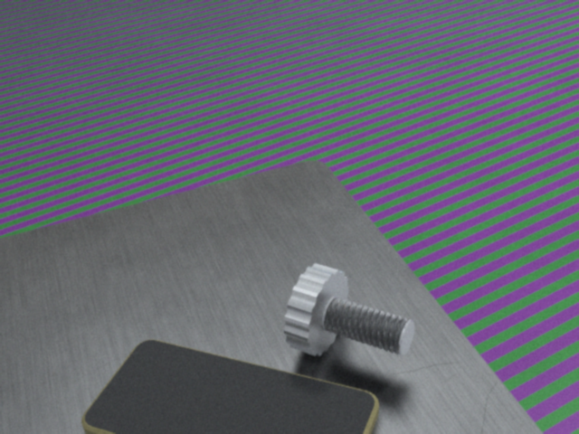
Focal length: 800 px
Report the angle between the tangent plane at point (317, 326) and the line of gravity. 1°
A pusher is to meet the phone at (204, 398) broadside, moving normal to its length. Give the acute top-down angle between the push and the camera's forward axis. 22°
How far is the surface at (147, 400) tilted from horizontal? 0°
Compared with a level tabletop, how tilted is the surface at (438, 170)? 0°
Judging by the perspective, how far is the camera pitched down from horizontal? 35°
